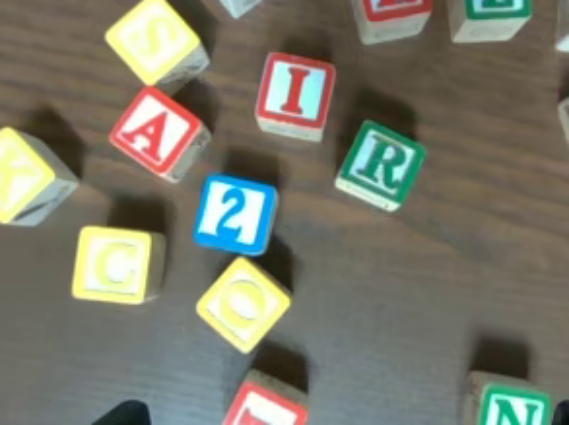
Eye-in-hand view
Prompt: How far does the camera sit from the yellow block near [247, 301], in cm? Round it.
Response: About 26cm

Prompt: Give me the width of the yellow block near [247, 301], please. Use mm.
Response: About 28mm

